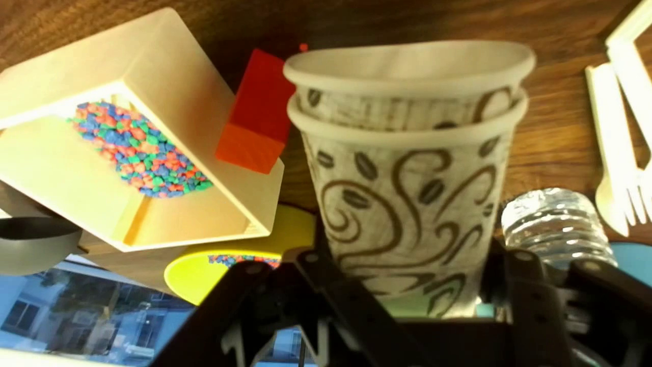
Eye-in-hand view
Prompt: Which is at less depth: the outer cup at column 407, row 199 or the spot at pixel column 8, row 130?
1: the spot at pixel column 8, row 130 2: the outer cup at column 407, row 199
Response: 2: the outer cup at column 407, row 199

Prompt: Which is at less depth: the spot at pixel column 471, row 256 or the inner cup at column 402, row 109?
1: the spot at pixel column 471, row 256 2: the inner cup at column 402, row 109
Response: 2: the inner cup at column 402, row 109

Prompt: Which is at less depth: the spot at pixel column 485, row 135 or the spot at pixel column 308, row 204?
1: the spot at pixel column 308, row 204 2: the spot at pixel column 485, row 135
Response: 2: the spot at pixel column 485, row 135

Prompt: Which is at less depth: the spot at pixel column 548, row 312 or the spot at pixel column 354, row 252?
1: the spot at pixel column 548, row 312 2: the spot at pixel column 354, row 252
Response: 1: the spot at pixel column 548, row 312

Prompt: Tell me the distance from the viewpoint to the spot at pixel column 413, row 103.
1: 8.7 cm 2: 5.3 cm 3: 14.1 cm
Response: 1: 8.7 cm

